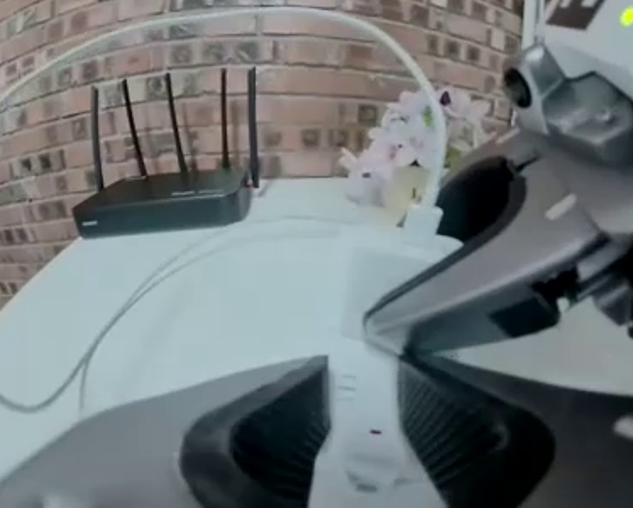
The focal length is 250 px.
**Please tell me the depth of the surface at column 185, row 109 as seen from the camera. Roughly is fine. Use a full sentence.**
In this image, the depth of the surface at column 185, row 109 is roughly 455 mm.

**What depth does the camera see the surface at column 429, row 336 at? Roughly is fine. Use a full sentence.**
The surface at column 429, row 336 has a depth from the camera of 88 mm.

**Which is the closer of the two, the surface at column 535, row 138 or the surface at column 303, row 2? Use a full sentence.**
Between the surface at column 303, row 2 and the surface at column 535, row 138, the nearer to the camera turns out to be the surface at column 535, row 138.

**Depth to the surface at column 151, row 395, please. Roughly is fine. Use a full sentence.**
From the lens, the surface at column 151, row 395 is about 136 mm away.

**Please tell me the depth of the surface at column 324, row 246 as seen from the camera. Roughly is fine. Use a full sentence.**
Along the camera's viewing axis, the surface at column 324, row 246 is 292 mm out.

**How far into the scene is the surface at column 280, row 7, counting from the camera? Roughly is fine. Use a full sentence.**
The depth of the surface at column 280, row 7 is 373 mm.

